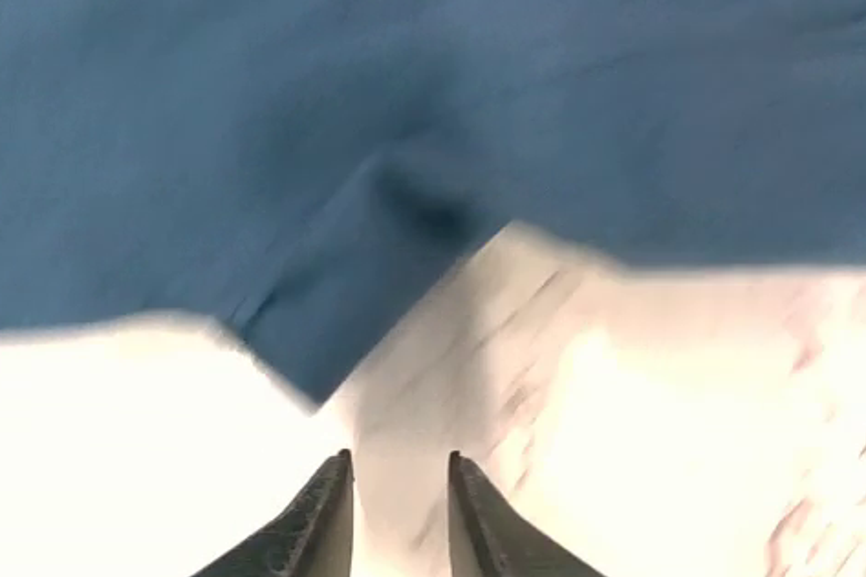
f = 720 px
How far are the gripper fingertips from the cloth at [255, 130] in cm?

about 7.9 cm

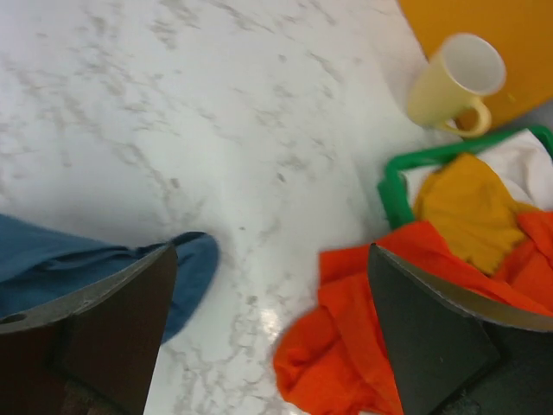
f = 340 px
How far are the gripper fingertips from the white cloth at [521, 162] in cm?

about 42.5 cm

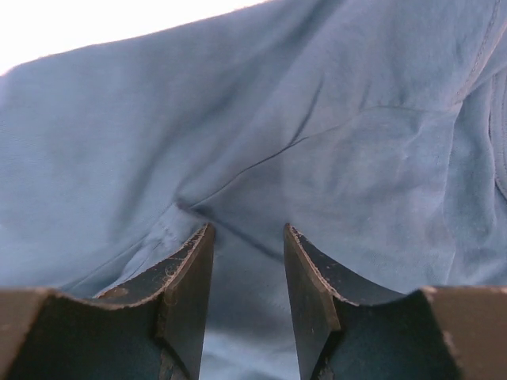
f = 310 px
How far are the gripper fingertips from the cloth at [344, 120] in cm?

about 7.5 cm

